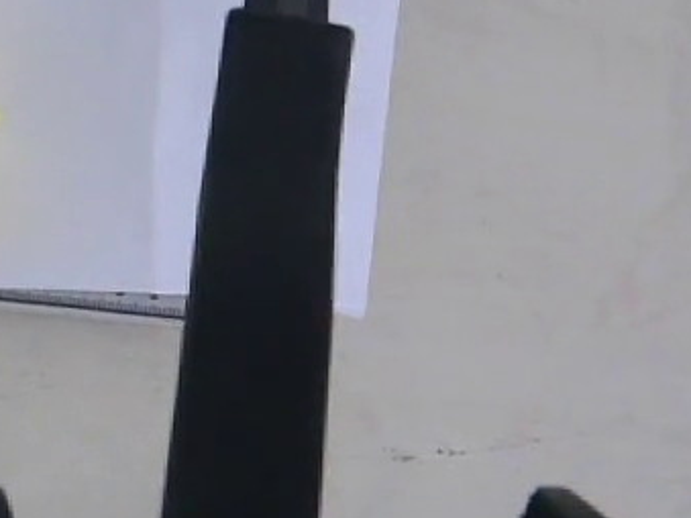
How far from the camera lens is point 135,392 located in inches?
12.60

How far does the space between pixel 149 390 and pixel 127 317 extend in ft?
0.143

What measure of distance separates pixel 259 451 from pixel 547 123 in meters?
0.248

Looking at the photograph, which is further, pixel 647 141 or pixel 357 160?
pixel 647 141

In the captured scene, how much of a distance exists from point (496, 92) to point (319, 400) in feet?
0.778

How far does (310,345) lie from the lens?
0.401ft

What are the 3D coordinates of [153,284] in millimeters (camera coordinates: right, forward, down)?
(-55, 284, 7)

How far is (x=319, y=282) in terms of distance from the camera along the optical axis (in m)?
0.127

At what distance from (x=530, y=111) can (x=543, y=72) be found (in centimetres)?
1.4

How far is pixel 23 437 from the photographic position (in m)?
0.315

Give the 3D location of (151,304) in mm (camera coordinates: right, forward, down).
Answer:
(-56, 285, 13)

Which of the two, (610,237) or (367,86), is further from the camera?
(610,237)

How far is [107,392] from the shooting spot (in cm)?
31.9

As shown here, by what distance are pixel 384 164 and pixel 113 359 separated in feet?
0.358

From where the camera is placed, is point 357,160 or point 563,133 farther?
point 563,133

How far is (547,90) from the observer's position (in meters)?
0.341

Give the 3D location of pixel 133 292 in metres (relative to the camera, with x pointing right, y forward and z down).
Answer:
(-0.061, 0.285, 0.010)

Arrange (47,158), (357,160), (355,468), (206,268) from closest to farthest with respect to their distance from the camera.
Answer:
(206,268)
(47,158)
(357,160)
(355,468)

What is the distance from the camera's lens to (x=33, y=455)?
0.315 metres

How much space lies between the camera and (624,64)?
13.58 inches

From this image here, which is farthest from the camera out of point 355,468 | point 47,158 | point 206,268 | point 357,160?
point 355,468

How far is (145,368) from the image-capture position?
0.321m

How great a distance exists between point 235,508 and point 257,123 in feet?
0.177
